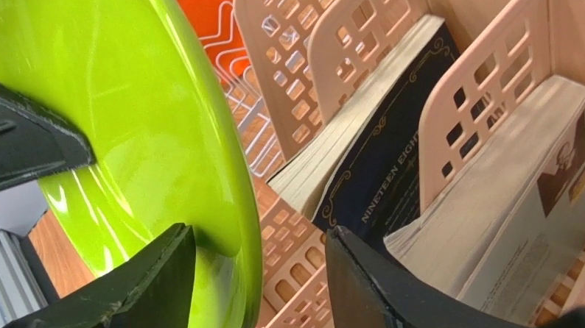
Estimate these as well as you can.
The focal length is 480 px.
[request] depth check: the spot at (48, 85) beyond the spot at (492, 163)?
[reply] no
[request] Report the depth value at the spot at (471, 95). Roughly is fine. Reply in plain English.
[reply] 22 cm, roughly.
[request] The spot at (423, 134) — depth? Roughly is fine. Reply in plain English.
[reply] The depth is 22 cm.
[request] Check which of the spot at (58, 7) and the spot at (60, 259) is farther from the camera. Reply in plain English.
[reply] That would be the spot at (60, 259).
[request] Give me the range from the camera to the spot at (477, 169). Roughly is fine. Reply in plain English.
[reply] 25 cm, roughly.
